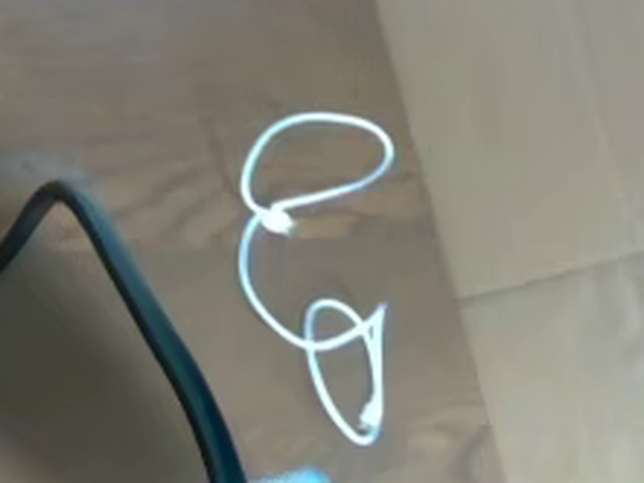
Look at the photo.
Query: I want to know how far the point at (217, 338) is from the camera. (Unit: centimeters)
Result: about 57.4 cm
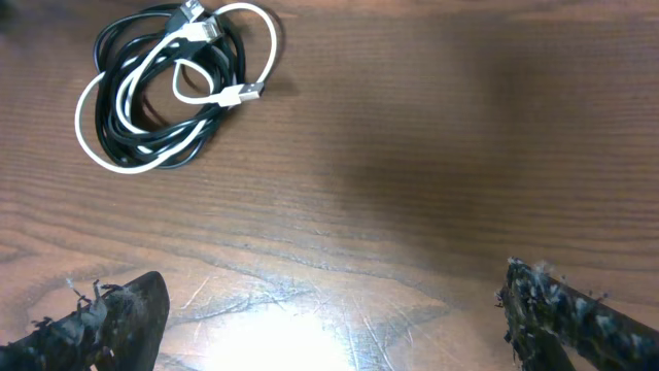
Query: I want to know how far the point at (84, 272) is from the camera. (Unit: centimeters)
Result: about 21.9 cm
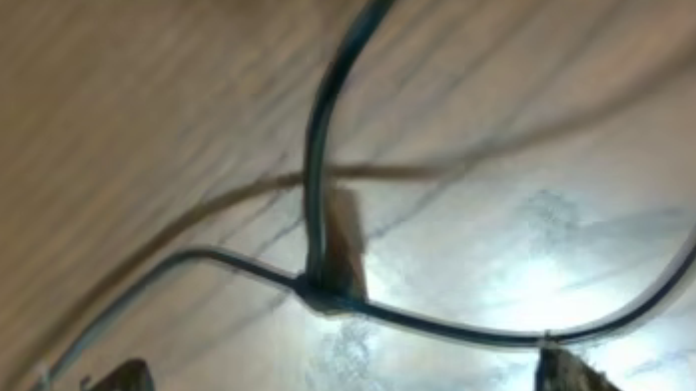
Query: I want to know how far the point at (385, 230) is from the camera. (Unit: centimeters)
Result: about 16.8 cm
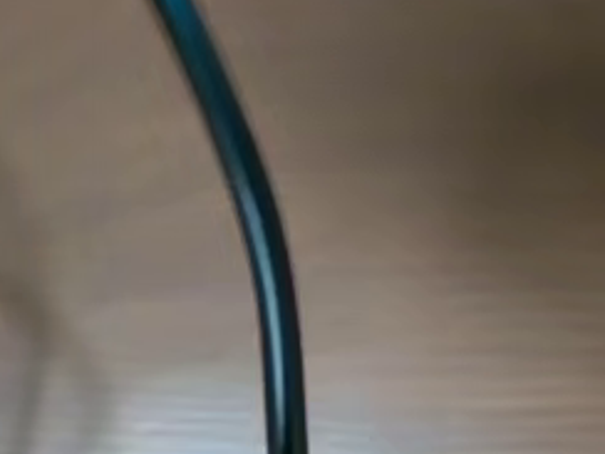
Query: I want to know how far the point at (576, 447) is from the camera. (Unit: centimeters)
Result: about 20.4 cm
